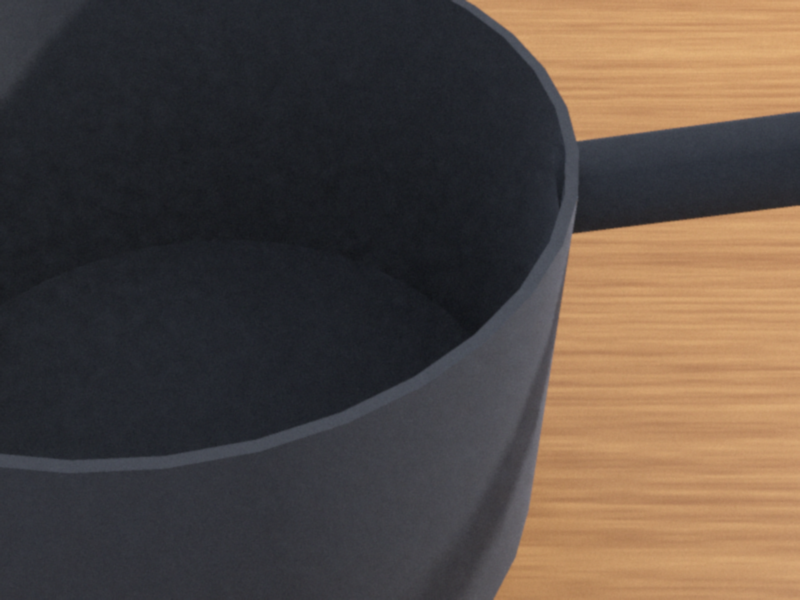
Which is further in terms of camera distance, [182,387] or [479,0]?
[479,0]

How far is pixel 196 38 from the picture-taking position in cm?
40.7

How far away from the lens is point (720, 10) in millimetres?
578

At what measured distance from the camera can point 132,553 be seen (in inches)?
10.28

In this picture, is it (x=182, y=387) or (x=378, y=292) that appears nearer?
(x=182, y=387)

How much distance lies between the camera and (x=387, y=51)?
0.390 meters

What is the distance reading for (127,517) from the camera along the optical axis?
0.253 metres

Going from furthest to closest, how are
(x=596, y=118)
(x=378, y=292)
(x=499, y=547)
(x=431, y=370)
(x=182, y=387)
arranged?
(x=596, y=118) > (x=378, y=292) > (x=182, y=387) > (x=499, y=547) > (x=431, y=370)

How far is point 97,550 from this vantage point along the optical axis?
0.260 metres

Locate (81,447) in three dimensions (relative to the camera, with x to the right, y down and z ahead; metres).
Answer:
(-0.093, 0.043, 0.392)

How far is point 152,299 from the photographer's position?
1.436ft

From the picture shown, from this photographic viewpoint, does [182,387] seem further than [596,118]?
No

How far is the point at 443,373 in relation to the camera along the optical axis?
0.859 feet

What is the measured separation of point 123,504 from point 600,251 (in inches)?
9.86

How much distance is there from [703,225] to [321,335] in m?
0.145

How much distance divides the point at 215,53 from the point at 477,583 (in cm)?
18.1

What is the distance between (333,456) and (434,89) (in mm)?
159

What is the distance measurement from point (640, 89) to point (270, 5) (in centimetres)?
19.2

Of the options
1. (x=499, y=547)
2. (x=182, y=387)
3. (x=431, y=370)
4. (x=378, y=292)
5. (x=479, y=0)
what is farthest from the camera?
(x=479, y=0)

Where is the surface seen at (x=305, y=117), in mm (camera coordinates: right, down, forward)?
(-30, -58, 421)

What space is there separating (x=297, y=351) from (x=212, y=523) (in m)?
0.165

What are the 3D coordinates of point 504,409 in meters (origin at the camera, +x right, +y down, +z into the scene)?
(0.023, 0.024, 0.296)

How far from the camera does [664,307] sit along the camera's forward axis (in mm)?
442
